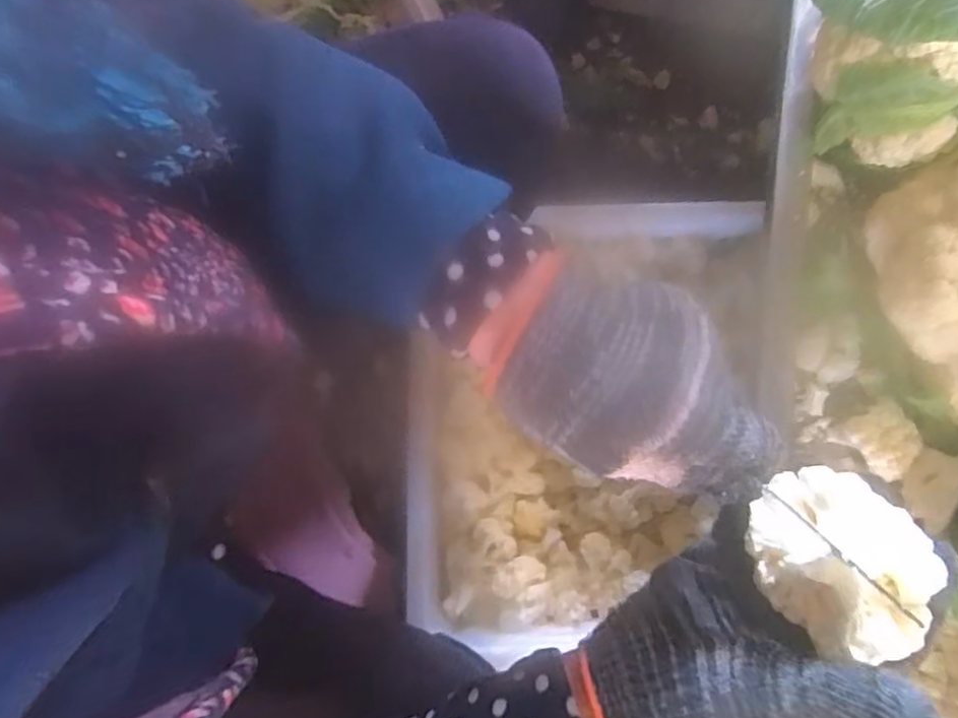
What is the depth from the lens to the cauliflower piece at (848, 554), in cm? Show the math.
Edges: (764, 487), (924, 647)
Physical size parallel to the image plane ≈ 9.2 cm
Apparent size = √((924 − 764)² + (647 − 487)²) = 226 px
Focal length ≈ 650 px
Distance = focal length × physical size / apparent size = 650 × 9.2 / 226 = 26.5 cm
